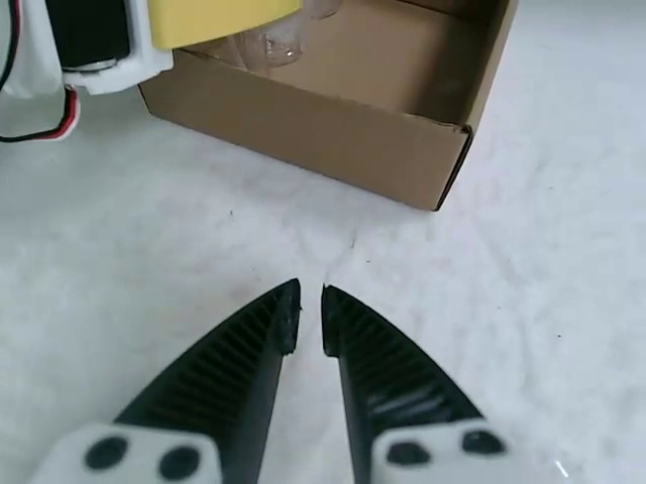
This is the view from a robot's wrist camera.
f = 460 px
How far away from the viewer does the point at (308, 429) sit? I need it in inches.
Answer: 6.8 inches
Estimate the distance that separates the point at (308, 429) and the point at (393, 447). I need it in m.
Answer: 0.104 meters
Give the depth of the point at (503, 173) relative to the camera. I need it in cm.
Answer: 25.6 centimeters
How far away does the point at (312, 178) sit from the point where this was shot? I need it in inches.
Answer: 9.7 inches
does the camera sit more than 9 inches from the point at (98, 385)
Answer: No
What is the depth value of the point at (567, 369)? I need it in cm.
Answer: 19.5 centimeters
